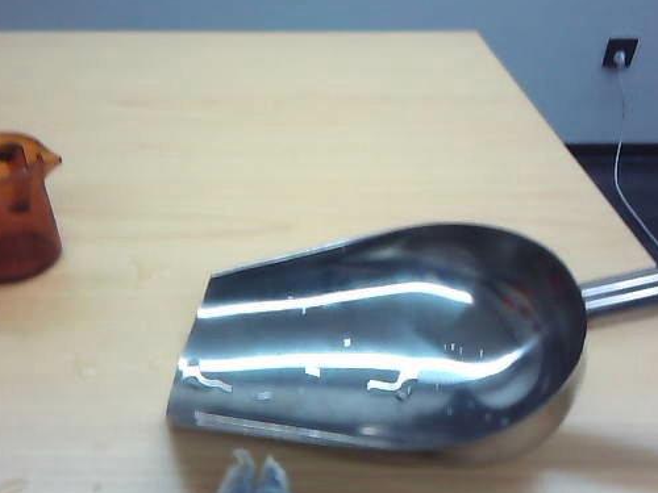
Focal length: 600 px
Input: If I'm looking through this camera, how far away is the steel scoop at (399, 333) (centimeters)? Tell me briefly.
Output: Estimated at 26.3cm.
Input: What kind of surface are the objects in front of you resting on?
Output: A light wood-look tabletop
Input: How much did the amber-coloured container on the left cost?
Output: Can't tell from the photo.
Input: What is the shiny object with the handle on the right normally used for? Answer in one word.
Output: Scooping
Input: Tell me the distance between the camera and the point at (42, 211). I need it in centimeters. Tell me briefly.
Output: 31.2cm from the camera.
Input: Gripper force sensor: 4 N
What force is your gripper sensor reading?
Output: My gripper force sensor reads 4 N.
